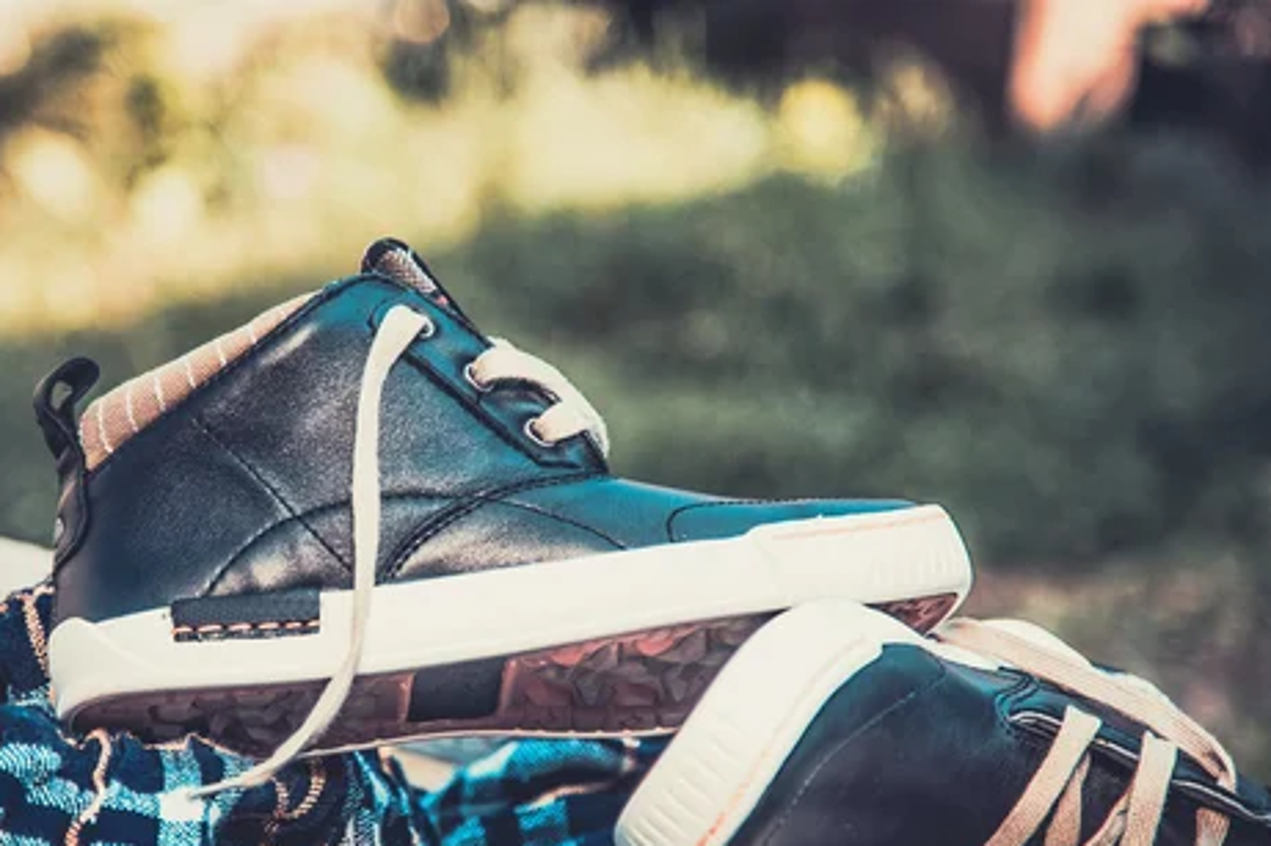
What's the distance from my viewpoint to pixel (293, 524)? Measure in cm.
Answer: Maybe 75.4cm.
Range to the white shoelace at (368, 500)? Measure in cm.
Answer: I'd say 74.5cm.
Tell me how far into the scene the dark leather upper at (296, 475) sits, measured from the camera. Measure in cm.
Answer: 75.4cm.
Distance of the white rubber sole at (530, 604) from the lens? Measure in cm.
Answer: 75.5cm.
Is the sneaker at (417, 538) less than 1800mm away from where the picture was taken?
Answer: yes
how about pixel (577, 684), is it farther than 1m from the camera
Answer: no
